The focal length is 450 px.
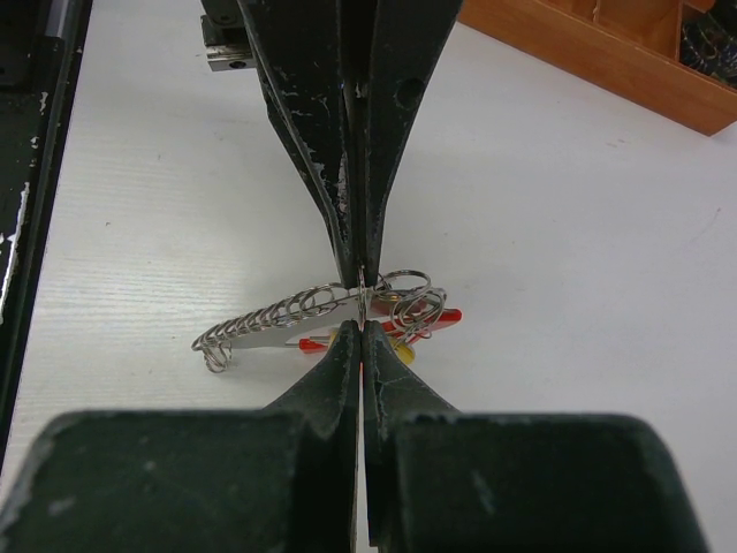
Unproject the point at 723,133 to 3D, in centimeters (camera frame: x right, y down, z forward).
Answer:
(36.9, -15.0, 46.2)

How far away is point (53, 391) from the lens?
9.90 inches

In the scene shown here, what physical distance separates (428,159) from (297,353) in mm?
186

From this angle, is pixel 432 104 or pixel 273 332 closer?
pixel 273 332

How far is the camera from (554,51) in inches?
16.40

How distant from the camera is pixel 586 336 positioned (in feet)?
1.129

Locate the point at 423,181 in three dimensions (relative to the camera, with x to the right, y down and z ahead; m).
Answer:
(0.043, -0.076, 0.353)

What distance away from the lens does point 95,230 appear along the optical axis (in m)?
0.284

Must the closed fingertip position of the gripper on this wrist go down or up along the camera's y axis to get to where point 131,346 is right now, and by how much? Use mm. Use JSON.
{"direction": "down", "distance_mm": 24}

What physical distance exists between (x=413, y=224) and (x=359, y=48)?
0.240 meters

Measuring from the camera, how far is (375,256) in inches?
6.23

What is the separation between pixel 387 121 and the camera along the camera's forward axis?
0.391ft

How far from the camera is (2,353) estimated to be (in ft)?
0.822

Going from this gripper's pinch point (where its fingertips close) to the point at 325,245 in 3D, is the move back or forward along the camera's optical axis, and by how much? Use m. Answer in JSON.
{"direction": "forward", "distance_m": 0.168}

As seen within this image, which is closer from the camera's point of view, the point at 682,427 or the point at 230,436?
the point at 230,436

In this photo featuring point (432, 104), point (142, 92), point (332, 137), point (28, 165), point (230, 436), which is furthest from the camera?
point (432, 104)

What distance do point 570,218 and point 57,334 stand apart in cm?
38.1

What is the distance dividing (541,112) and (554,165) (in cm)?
5.5

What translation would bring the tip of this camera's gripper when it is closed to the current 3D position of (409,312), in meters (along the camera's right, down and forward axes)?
(0.018, -0.003, 0.030)

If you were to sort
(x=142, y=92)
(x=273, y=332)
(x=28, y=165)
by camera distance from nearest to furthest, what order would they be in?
(x=273, y=332), (x=28, y=165), (x=142, y=92)

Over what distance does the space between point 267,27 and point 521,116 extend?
35.8cm

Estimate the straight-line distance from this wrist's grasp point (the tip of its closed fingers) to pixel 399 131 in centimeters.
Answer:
6.4

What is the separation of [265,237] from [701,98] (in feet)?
1.399

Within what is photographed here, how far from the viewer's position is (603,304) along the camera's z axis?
1.172 ft

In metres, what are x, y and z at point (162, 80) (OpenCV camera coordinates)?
(-0.151, -0.145, 0.327)

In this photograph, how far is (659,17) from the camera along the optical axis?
446 mm

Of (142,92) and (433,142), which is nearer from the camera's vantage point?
(142,92)
